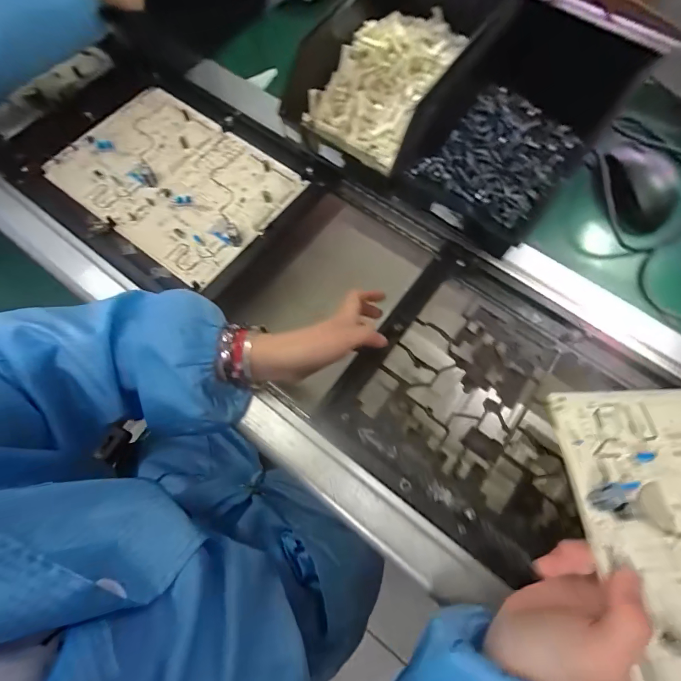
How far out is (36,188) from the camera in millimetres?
450

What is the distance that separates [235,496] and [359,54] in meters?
0.560

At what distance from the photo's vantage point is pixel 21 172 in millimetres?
449

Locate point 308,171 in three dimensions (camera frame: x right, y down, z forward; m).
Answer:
(-0.040, -0.214, 0.456)

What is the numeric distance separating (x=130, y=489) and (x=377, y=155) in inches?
16.67

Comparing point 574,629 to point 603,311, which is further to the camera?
point 603,311

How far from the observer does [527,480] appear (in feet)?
1.126

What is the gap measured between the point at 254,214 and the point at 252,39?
33.2 centimetres

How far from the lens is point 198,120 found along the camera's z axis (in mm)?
498

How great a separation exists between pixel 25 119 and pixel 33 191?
0.142 meters

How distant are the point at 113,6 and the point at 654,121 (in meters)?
0.740

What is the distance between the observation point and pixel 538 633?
21.7 centimetres

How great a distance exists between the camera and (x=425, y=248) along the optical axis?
1.560 ft

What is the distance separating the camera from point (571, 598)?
22.6cm

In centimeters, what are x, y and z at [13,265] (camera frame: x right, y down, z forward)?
(-59.3, -13.6, 65.3)

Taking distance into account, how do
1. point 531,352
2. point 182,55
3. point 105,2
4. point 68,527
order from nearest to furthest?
point 68,527
point 531,352
point 105,2
point 182,55

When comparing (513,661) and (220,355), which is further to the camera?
(220,355)

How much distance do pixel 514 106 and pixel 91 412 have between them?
1.923 ft

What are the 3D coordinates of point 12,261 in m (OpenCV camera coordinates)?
(-0.592, -0.143, 0.651)

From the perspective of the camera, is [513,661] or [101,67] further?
[101,67]

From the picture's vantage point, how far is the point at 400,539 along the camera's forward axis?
319 millimetres

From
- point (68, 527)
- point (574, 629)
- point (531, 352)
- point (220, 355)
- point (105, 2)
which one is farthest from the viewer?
point (105, 2)

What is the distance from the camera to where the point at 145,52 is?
1.705 feet
